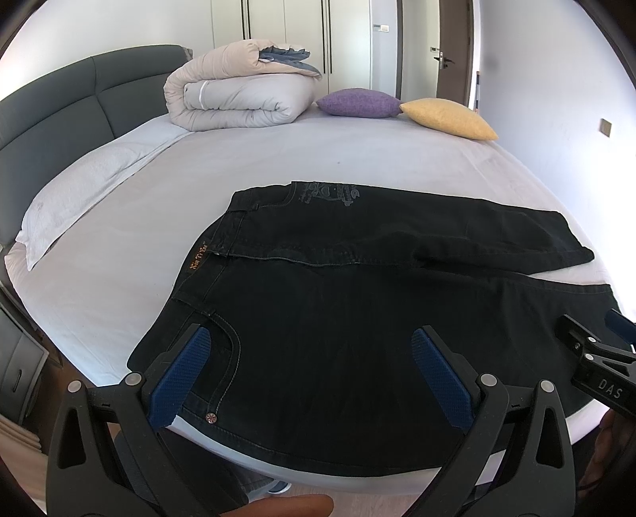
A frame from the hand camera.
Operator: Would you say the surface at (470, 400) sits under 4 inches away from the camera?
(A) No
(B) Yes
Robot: (B)
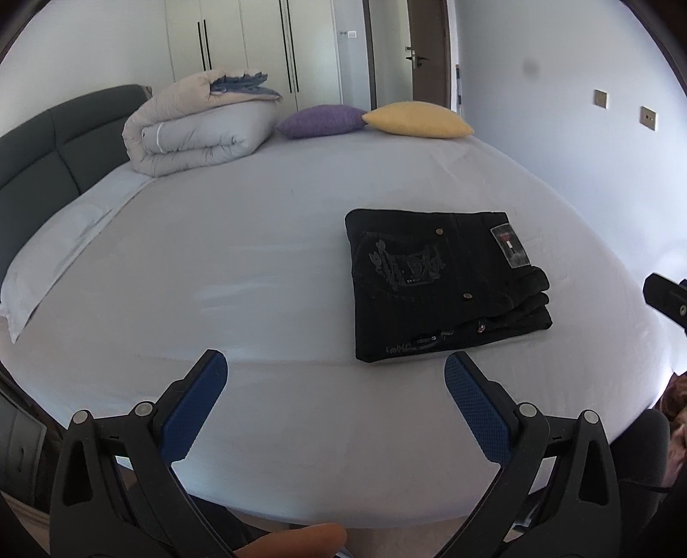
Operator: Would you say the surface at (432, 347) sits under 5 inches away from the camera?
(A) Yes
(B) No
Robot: (B)
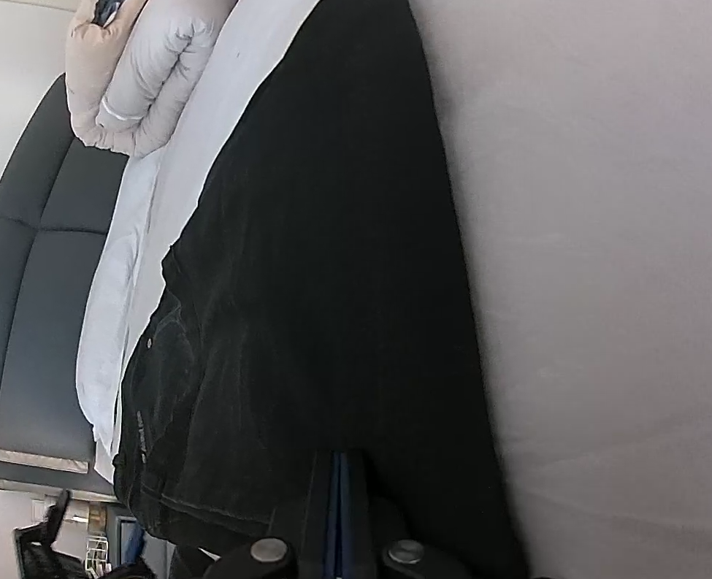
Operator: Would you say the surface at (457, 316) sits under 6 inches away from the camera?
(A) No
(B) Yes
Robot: (B)
